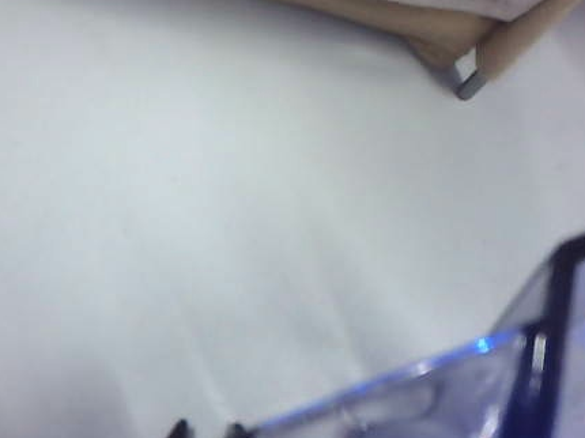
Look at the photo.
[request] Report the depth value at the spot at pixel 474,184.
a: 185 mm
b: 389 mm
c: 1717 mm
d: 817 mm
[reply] a
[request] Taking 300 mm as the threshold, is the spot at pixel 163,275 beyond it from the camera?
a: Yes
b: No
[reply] b
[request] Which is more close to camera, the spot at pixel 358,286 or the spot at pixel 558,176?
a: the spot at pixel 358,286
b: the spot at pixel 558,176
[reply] a
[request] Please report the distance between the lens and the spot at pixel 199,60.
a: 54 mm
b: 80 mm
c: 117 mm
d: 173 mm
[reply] d
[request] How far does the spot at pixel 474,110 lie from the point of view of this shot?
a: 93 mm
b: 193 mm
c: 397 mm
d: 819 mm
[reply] b
